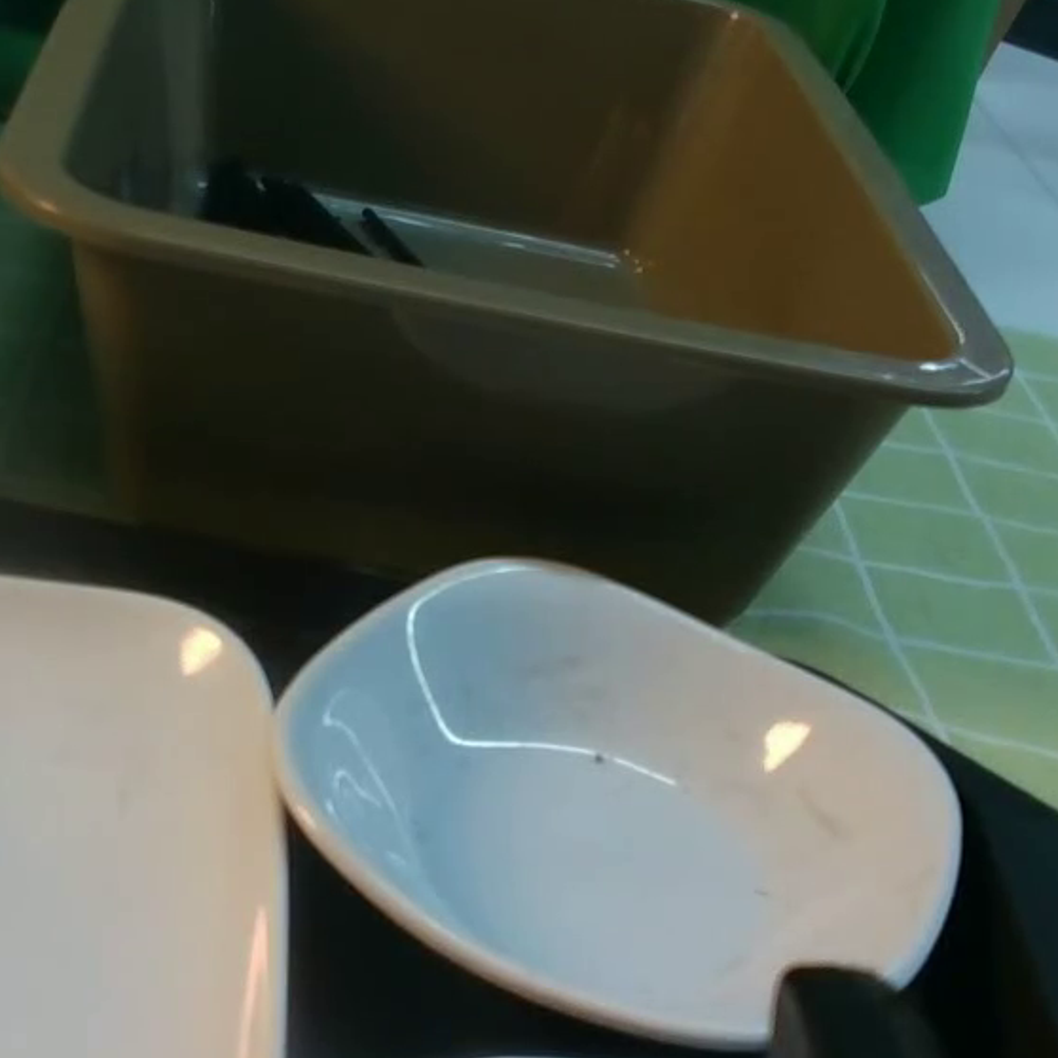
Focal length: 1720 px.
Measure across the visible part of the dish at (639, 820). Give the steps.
Actual size ≈ 12.7 cm
Edges: (308, 666), (925, 956)
Size in pixels = sqrt((925 - 308)^2 + (956 - 666)^2) = 682 px
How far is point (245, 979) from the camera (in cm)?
29.7
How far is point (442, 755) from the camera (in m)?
0.366
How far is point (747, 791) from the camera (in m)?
0.367
